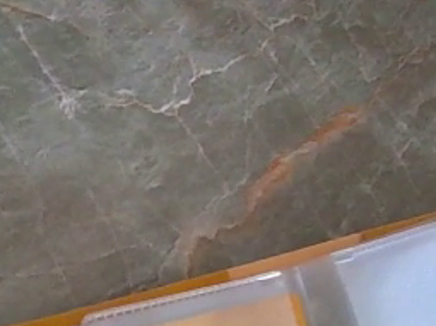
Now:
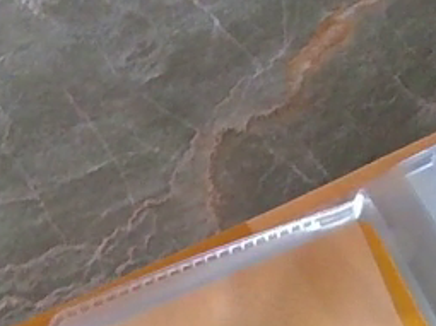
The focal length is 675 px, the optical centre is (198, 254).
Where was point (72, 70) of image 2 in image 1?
[94, 171]
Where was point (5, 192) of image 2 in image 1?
[37, 265]
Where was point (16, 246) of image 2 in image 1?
[42, 311]
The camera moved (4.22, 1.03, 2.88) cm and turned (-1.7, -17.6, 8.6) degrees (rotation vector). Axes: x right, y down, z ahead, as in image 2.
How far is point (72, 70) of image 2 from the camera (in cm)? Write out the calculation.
In image 1: (94, 171)
Lens distortion: small
Without the rotation = (94, 171) rotated by (1.7, 17.6, -8.6) degrees = (289, 152)
Disparity in x = 289 − 72 = 217 px
Pixels from centre = 289 − 198 = 91 px
Depth = (focal length × move right − pixels from centre × move ahead) ÷ disparity = (675 × 4.22 − 91 × 2.88) ÷ 217 = (2848.5 − 262.08) ÷ 217 = 2586.42 ÷ 217 = 11.9 cm
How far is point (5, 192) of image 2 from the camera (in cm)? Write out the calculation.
In image 1: (37, 265)
Lens distortion: small
Without the rotation = (37, 265) rotated by (1.7, 17.6, -8.6) degrees = (249, 253)
Disparity in x = 249 − 5 = 244 px
Pixels from centre = 249 − 198 = 51 px
Depth = (focal length × move right − pixels from centre × move ahead) ÷ disparity = (675 × 4.22 − 51 × 2.88) ÷ 244 = (2848.5 − 146.88) ÷ 244 = 2701.62 ÷ 244 = 11.1 cm
